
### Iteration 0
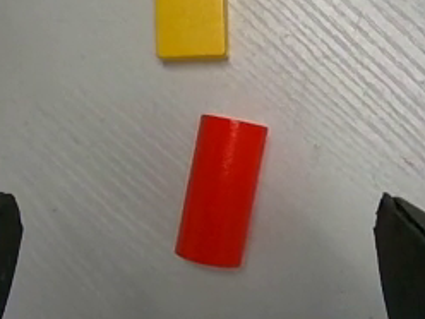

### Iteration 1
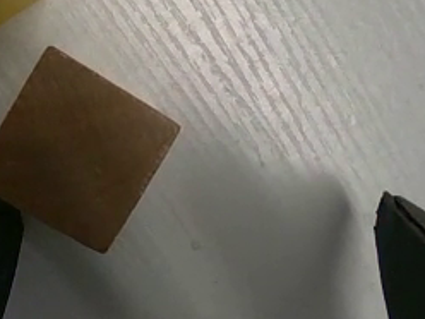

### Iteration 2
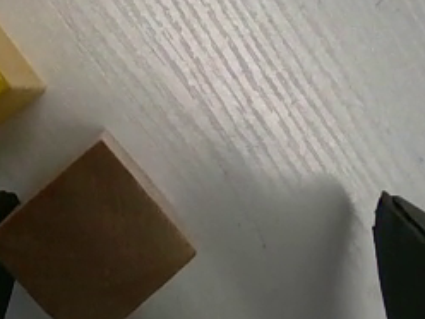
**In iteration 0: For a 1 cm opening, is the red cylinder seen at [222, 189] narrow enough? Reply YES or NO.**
NO

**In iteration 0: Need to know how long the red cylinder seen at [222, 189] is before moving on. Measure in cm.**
~5.1 cm

